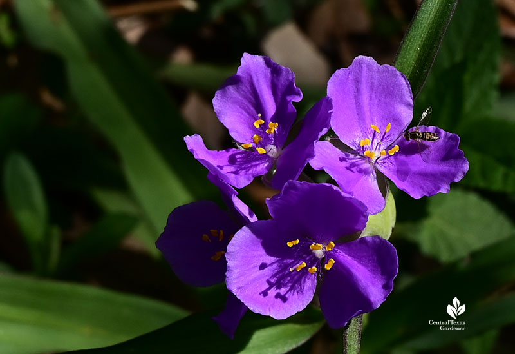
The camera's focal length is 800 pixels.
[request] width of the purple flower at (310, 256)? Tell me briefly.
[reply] 3.3 cm or so.
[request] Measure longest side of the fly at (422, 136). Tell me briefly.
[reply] Estimated 1.0 cm.
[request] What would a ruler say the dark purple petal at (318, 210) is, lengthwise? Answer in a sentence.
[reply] I make the dark purple petal at (318, 210) about 1.9 cm.
